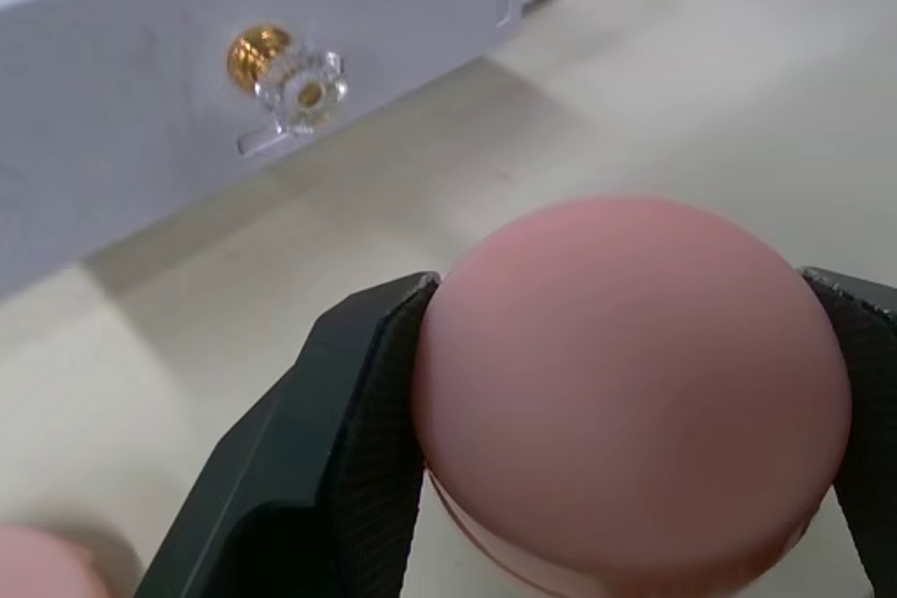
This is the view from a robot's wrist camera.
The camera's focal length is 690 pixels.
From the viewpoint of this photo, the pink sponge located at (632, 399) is 7.3cm away.
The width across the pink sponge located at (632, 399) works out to 5.0cm.
